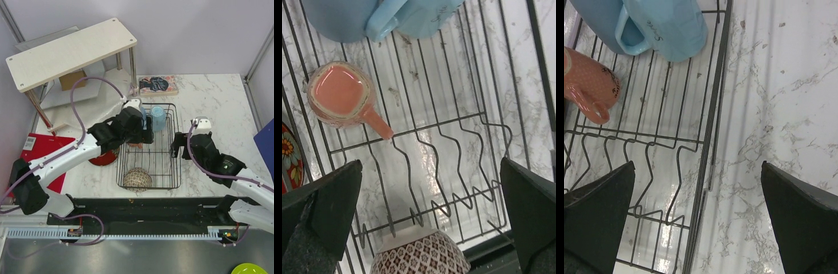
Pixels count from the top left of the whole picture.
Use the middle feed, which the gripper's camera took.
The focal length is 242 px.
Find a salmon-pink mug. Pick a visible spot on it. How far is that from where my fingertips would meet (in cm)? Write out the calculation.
Where the fingertips would meet: pixel (430, 166), depth ≈ 14.9 cm
Salmon-pink mug: pixel (342, 94), depth ≈ 19.2 cm
Forward = object depth - fingertip depth = 19.2 - 14.9 = 4.3 cm
Right of the fingertips ≈ -7.1 cm
Down from the fingertips ≈ -5.2 cm
Distance = sqrt(forward^2 + right^2 + down^2) = sqrt(4.3^2 + (-7.1)^2 + (-5.2)^2) = 9.8 cm
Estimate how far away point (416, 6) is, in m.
0.216
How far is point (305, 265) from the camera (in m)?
0.085
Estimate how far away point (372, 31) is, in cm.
23.7
